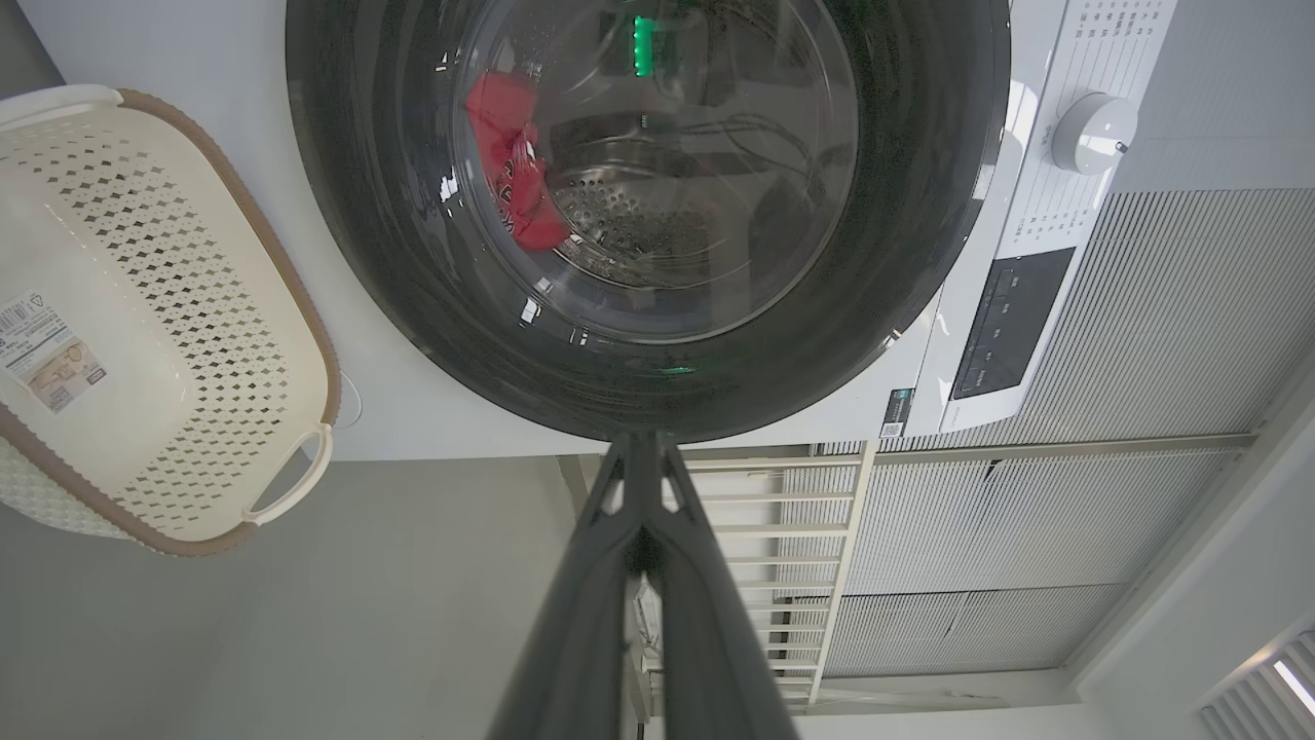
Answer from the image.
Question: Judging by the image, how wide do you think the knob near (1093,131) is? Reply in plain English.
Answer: The true width of the knob near (1093,131) is 5.4 cm.

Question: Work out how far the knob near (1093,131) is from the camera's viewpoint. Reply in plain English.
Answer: Seen from the camera, the knob near (1093,131) lies at a depth of 35.7 cm.

